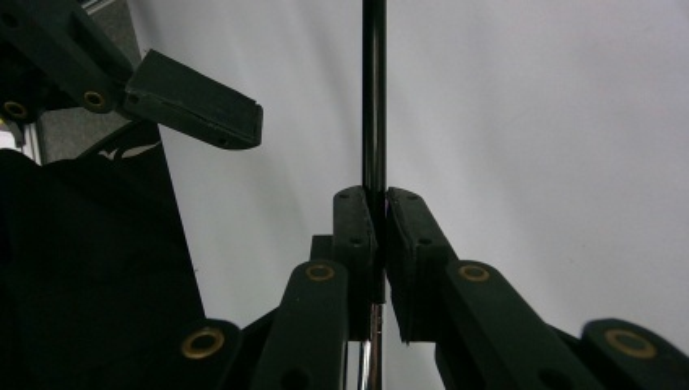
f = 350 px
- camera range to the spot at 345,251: 7.4 cm
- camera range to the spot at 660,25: 18.0 cm
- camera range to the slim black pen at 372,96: 8.6 cm
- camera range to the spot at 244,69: 22.9 cm
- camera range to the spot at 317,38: 22.1 cm
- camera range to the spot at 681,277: 16.0 cm
